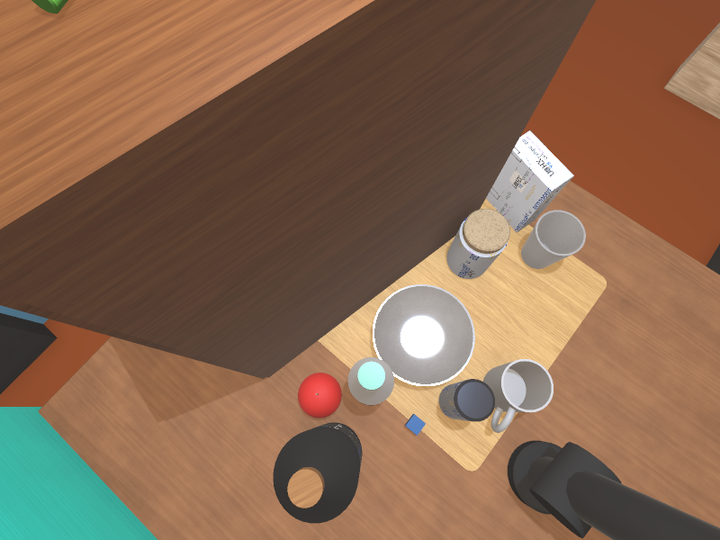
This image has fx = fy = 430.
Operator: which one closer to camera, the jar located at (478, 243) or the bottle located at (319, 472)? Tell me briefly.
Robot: The bottle sits closer.
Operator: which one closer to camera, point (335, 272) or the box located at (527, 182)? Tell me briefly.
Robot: Point (335, 272) sits closer.
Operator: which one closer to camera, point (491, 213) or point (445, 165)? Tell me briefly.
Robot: Point (445, 165) sits closer.
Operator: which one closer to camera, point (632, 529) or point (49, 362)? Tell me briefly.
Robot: Point (632, 529) sits closer.
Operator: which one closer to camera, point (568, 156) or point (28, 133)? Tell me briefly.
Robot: Point (28, 133) sits closer.
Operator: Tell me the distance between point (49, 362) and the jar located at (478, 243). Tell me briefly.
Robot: They're about 1730 millimeters apart.
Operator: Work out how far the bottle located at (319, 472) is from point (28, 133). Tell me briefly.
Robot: They're about 327 millimeters apart.
